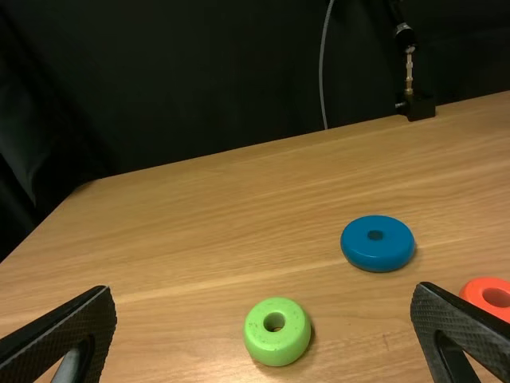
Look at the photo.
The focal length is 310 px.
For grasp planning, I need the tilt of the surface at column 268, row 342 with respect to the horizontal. 4 deg.
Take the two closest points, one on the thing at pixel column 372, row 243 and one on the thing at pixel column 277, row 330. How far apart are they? 7.1 cm.
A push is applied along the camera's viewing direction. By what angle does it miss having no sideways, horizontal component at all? 61 deg.
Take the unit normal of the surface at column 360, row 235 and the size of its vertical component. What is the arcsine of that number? 88 deg.
